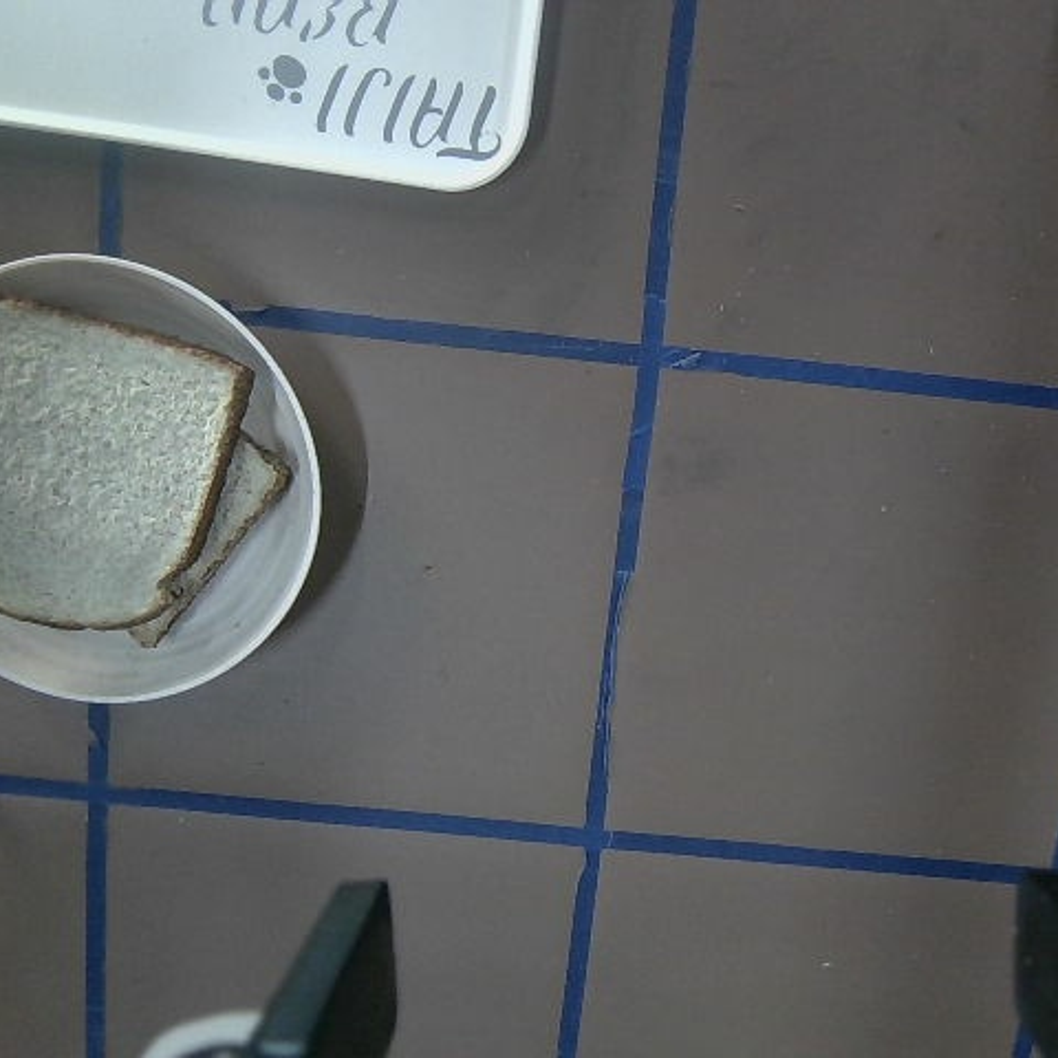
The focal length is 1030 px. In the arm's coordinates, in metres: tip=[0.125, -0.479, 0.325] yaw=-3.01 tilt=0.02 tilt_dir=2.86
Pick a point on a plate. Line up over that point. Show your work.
Plate: pixel (84, 666)
Going straight down, the gripper lands at: (635, 568)
Gap right in the picture ≈ -0.256 m
Gap up in the picture ≈ -0.037 m
Picture right, in the arm's axes = (cos(yaw), sin(yaw)) = (cos(-3.01), sin(-3.01)) = (-0.991, -0.131)
Picture up, in the arm's axes = (-sin(yaw), cos(yaw)) = (0.131, -0.991)
Move = gap right · picture right + gap up · picture up = -0.256 · (-0.991, -0.131) + (-0.037) · (0.131, -0.991) = (0.249, 0.070) m
Target = tip + move = (0.125, -0.479) + (0.249, 0.070) = (0.374, -0.409) m
Distance to move = √(0.249² + 0.070²) = 0.259 m
Lined up already (within 0.02 m)? 0.259 ≥ 0.02, so no
